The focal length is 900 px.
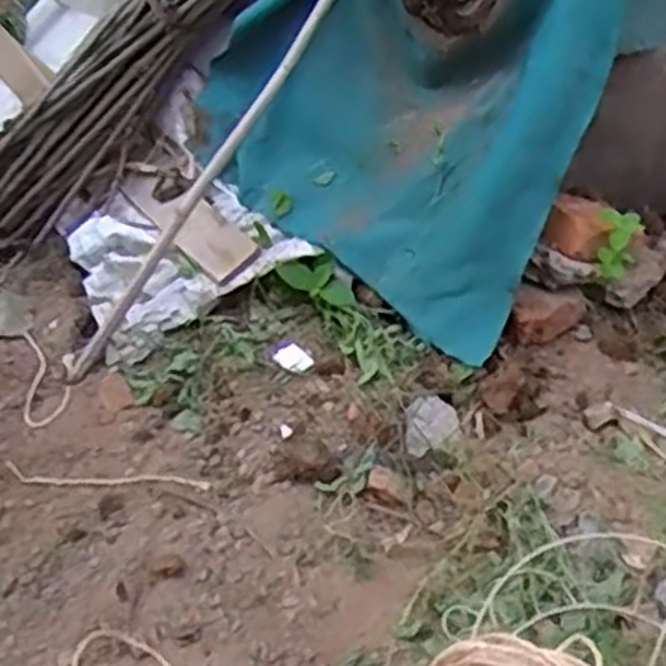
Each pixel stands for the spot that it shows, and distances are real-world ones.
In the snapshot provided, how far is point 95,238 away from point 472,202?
0.611 m

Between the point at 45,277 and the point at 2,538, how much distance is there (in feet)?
1.633

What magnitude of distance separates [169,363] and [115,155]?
0.442 meters

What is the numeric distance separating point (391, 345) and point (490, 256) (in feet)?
0.610

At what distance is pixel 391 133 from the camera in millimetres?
1340

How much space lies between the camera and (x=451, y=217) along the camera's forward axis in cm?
126.8

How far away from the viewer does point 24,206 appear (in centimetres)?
154.6

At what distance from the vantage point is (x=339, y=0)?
133.1 centimetres

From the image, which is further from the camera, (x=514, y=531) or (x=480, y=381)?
(x=480, y=381)

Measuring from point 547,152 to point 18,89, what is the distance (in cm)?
138.4

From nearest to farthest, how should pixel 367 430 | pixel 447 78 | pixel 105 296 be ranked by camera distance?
pixel 367 430 < pixel 447 78 < pixel 105 296

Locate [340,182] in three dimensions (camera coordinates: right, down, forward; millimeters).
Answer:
(12, -236, 1398)

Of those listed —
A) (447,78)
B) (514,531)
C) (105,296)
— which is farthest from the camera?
(105,296)

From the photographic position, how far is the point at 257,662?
3.287 feet

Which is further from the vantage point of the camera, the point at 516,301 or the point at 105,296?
the point at 105,296

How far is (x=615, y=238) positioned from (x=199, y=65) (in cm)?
74.8

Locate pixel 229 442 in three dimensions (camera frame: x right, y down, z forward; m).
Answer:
(-0.135, 0.140, 1.209)

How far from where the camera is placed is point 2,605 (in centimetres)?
109.0

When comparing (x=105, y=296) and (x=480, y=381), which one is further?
(x=105, y=296)

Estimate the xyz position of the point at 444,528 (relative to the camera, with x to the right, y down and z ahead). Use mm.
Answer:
(129, 223, 1073)

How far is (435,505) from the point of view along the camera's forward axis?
1088 mm

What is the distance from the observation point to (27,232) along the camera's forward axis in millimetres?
1566

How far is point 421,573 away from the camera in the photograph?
1.045 meters
